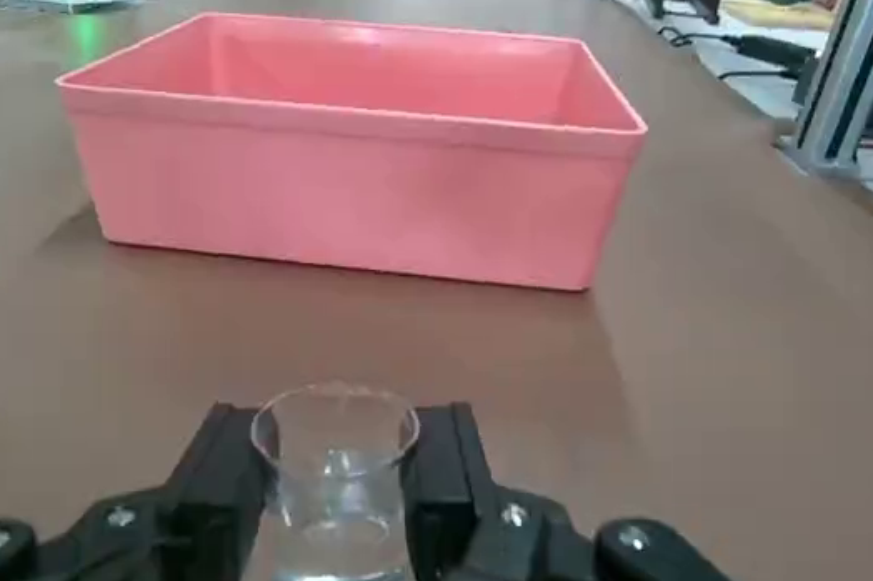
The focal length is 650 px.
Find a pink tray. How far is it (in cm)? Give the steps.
Position in the image: (409, 150)
Edge pixels: (70, 116), (629, 170)
Size in pixels = sqrt((629 - 70)**2 + (170 - 116)**2) = 562 px
Real size ~ 30.1 cm
Distance = focal length * real size / size in pixels = 650 * 30.1 / 562 = 34.8 cm
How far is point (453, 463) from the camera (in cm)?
12.3
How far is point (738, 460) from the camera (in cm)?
26.9
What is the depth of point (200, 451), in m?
0.12
